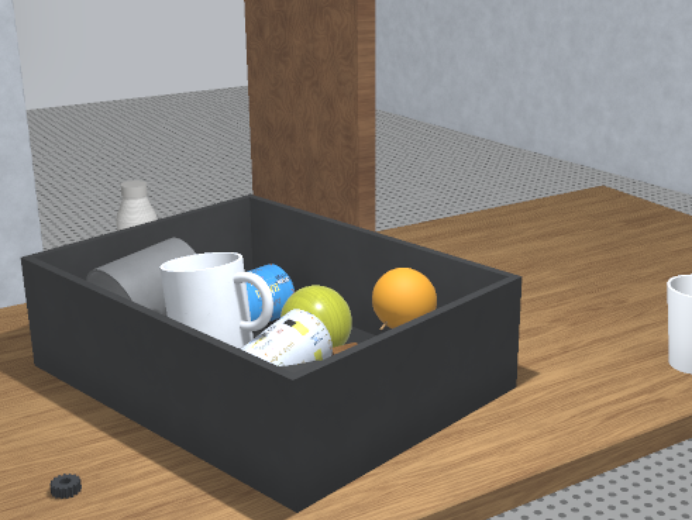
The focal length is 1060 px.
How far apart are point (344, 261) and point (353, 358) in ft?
1.069

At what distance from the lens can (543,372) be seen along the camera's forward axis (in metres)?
1.088

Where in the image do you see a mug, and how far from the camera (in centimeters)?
(214, 296), 97.9 centimeters

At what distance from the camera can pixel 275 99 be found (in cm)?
238.4

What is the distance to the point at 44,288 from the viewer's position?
1.063 meters

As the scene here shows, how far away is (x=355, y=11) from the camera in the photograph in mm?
2021

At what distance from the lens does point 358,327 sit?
3.906 feet

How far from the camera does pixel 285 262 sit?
125.3 cm

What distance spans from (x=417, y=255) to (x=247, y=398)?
0.301 m

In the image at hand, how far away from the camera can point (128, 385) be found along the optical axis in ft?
3.267

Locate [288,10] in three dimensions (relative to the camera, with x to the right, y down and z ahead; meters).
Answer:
(-0.121, -0.527, 2.254)

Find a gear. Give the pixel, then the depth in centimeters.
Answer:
(65, 486), 88.5 centimeters

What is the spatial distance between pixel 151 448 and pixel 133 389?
0.209 ft

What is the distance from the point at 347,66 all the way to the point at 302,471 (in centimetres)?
135.3

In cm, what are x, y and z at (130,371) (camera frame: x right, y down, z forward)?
(-19.8, 10.3, 98.7)

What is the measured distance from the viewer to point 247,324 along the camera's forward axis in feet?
3.261
